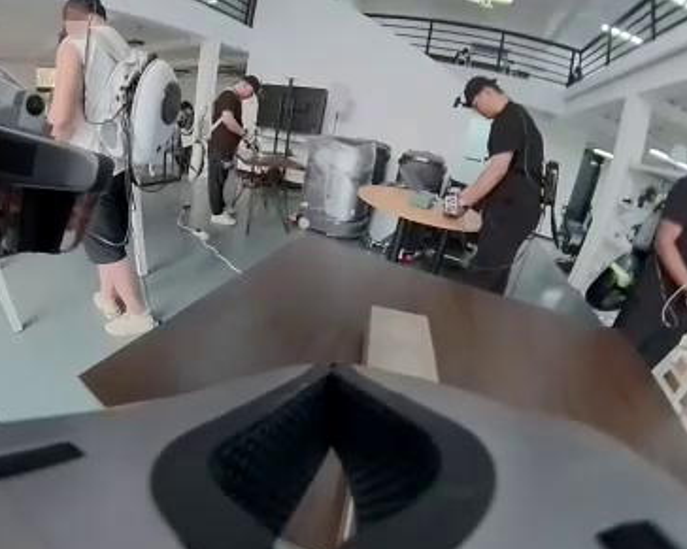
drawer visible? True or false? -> False
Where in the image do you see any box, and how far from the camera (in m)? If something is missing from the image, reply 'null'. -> (401, 342), 0.51 m
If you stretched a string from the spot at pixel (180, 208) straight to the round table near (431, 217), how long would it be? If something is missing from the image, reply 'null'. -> I'd say 2.94 m.
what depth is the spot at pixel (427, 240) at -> It's 2.81 m away.
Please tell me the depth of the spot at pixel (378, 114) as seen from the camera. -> The spot at pixel (378, 114) sits about 3.67 m away.
